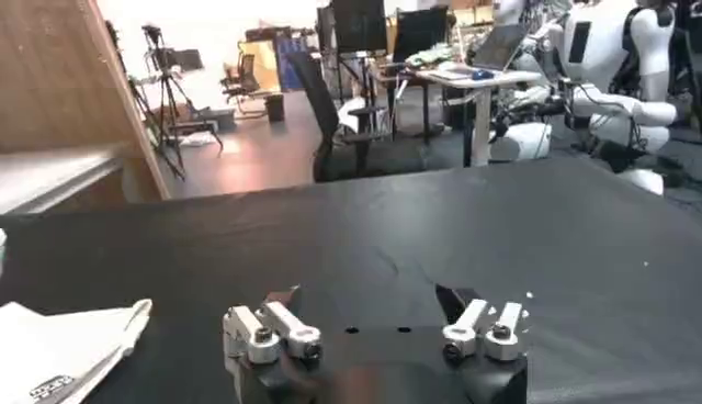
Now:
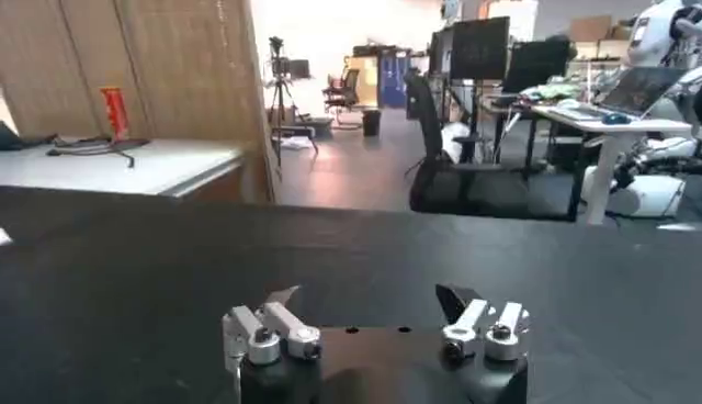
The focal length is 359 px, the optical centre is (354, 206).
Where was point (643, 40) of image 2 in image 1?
[501, 2]
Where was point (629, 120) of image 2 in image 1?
[492, 74]
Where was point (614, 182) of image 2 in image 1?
[493, 133]
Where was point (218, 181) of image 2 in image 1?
[92, 190]
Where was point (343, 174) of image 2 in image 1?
[254, 163]
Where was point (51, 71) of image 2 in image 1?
out of view
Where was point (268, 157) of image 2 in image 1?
[148, 155]
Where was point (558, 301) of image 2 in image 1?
[407, 239]
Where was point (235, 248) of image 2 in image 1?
[91, 253]
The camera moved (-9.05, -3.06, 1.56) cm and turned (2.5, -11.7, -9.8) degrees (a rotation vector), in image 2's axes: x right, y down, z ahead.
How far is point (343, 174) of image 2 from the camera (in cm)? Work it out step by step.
Same point in image 1: (254, 163)
Lens distortion: small
With the camera's turn undone = (254, 163) rotated by (-2.5, 11.7, 9.8) degrees = (337, 170)
Parallax in x = 337 − 343 = -6 px, too small to triangulate
Estimated depth ≈ 365.9 cm
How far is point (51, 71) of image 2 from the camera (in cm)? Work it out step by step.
Same point in image 1: out of view, so can't triangulate
Estimated depth ≈ 162.0 cm
